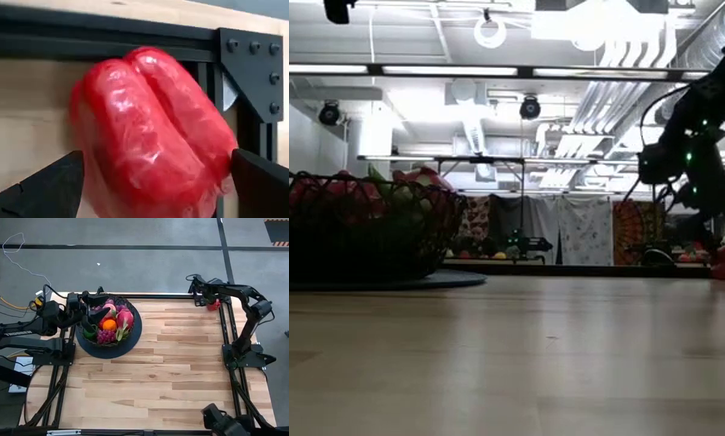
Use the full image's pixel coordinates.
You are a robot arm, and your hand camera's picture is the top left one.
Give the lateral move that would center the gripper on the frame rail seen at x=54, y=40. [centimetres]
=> Left: 5.1 centimetres.
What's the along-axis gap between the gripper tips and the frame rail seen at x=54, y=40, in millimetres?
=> 33 millimetres.
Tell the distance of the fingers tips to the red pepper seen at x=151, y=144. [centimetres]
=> 1.7 centimetres.
